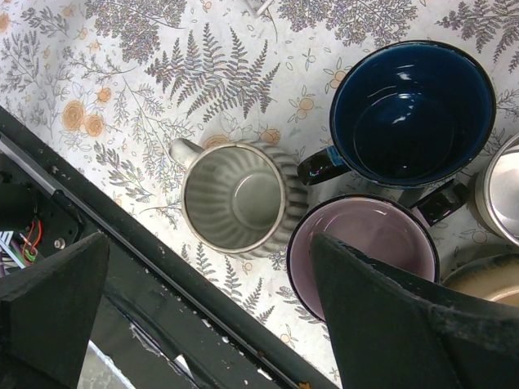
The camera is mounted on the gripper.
Working leftmost-first in the camera view, which should be grasped before the other, the steel mug at [514, 184] or the ribbed grey-white ceramic mug at [244, 205]? -> The ribbed grey-white ceramic mug.
Which direction, left or right, in the image should the mauve mug at [379, 227] be carried to place it onto the ribbed grey-white ceramic mug at [244, 205]? -> Left.
If the camera were centred on the navy mug at [413, 109] and should pan to centre the steel mug at [514, 184], which pan direction would be an error, right or left? -> Left.
Suppose someone pokes the mauve mug at [379, 227] so it slides left in the picture; does it go toward the centre or away from the centre of the frame? -> Toward the centre.
In 'the mauve mug at [379, 227] is ___ the camera than the ribbed grey-white ceramic mug at [244, 205]', which phrase, farther from or closer to, would make the sentence wrong? -> Farther from.
Would turning the camera right swing it toward or away from the navy mug at [413, 109]? -> Toward.
